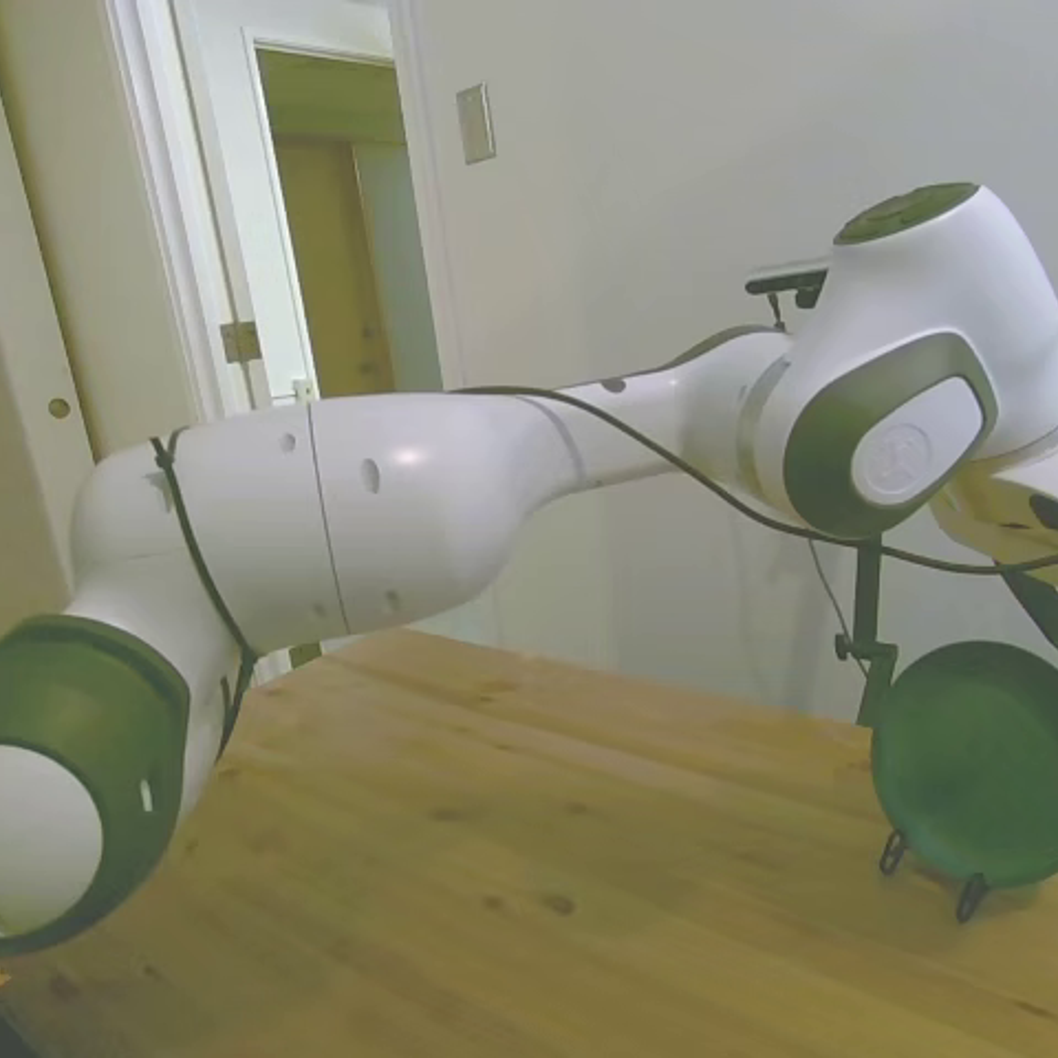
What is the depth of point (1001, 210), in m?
0.399
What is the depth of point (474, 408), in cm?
39.1
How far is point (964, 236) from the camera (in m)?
0.394
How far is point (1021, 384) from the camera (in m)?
0.420
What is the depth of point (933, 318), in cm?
40.1
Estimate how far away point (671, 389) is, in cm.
50.3
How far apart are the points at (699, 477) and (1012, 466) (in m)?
0.162
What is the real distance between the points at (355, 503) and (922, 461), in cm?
25.8
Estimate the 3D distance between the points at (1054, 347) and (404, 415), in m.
0.314
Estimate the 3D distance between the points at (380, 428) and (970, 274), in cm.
27.7
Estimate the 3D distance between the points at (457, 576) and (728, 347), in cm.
23.2
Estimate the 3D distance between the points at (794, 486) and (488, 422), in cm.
14.8
